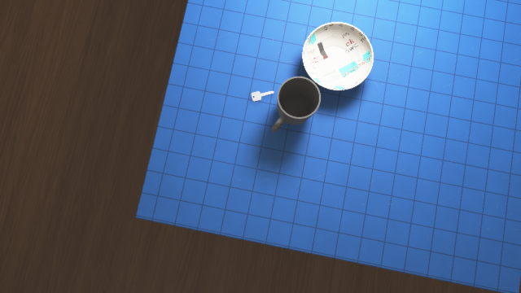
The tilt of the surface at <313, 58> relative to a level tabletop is 38°.
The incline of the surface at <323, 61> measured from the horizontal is 0°.
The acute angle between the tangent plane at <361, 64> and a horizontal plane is 45°.
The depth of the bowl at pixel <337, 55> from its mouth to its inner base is 4.1 cm.
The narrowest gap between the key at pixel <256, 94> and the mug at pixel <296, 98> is 2.0 cm.
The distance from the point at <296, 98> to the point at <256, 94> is 8.8 cm.
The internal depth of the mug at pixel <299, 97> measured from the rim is 8.7 cm.
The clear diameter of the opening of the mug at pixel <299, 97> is 8.0 cm.
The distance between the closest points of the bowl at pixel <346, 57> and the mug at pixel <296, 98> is 1.9 cm.
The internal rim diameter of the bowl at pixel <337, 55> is 14.6 cm.
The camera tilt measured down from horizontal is 82°.
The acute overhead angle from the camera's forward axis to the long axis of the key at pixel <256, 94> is 74°.
